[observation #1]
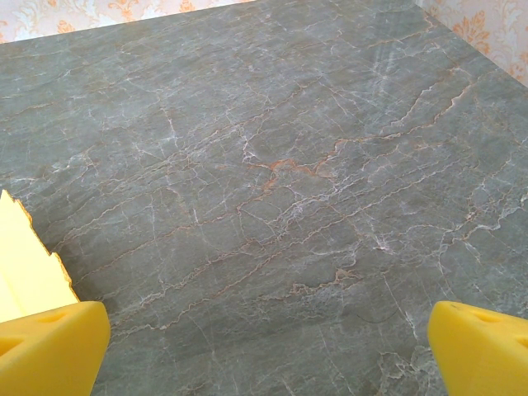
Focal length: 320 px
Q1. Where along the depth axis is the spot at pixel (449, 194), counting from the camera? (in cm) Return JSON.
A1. {"value_cm": 19.1}

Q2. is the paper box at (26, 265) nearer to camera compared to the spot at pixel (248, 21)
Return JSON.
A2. {"value": true}

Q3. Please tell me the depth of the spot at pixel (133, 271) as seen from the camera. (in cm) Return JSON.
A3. {"value_cm": 17.2}

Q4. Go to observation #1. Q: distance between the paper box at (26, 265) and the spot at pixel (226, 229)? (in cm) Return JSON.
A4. {"value_cm": 10.1}

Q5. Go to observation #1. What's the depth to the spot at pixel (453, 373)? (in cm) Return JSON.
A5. {"value_cm": 8.3}

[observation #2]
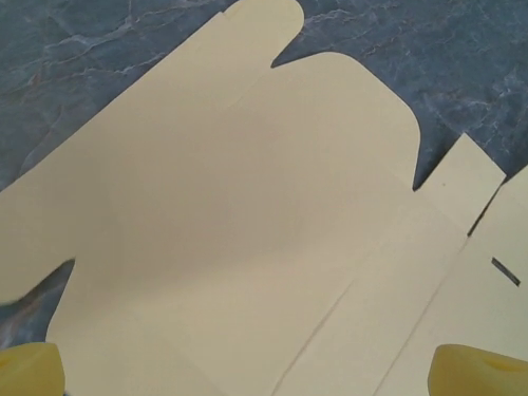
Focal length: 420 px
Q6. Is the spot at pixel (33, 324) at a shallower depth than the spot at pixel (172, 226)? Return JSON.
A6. {"value": true}

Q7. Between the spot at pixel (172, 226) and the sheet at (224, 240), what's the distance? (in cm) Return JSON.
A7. {"value_cm": 2.5}

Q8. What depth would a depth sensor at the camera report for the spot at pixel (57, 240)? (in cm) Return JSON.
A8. {"value_cm": 17.1}

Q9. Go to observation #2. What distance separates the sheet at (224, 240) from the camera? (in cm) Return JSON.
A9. {"value_cm": 19.2}

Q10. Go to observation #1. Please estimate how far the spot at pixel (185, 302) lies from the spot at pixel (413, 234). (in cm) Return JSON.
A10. {"value_cm": 12.6}

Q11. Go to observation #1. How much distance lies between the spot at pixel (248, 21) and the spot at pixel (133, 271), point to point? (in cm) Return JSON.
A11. {"value_cm": 29.0}

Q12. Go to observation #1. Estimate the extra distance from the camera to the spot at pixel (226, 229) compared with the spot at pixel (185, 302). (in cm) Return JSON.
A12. {"value_cm": 2.5}

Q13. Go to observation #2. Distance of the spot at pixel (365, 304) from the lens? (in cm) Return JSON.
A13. {"value_cm": 20.3}

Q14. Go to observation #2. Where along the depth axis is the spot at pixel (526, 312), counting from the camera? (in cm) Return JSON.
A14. {"value_cm": 22.9}

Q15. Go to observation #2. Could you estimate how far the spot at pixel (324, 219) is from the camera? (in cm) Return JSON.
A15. {"value_cm": 21.0}

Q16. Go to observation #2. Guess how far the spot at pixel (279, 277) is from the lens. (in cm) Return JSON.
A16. {"value_cm": 19.4}

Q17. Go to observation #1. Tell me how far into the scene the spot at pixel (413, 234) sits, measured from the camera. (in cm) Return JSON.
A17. {"value_cm": 17.6}

